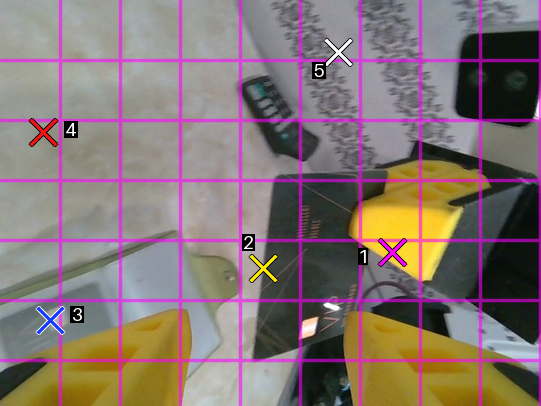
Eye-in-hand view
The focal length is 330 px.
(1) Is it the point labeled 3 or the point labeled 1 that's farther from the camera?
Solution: the point labeled 3
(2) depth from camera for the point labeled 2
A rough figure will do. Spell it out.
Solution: thirteen centimetres
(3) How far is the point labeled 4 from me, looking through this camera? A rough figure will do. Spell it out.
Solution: twenty-two centimetres
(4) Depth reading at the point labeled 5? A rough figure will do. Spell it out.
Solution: sixty-one centimetres
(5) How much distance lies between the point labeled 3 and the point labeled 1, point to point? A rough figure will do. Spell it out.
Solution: eighteen centimetres
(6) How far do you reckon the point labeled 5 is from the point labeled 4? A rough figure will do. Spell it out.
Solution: fifty-three centimetres
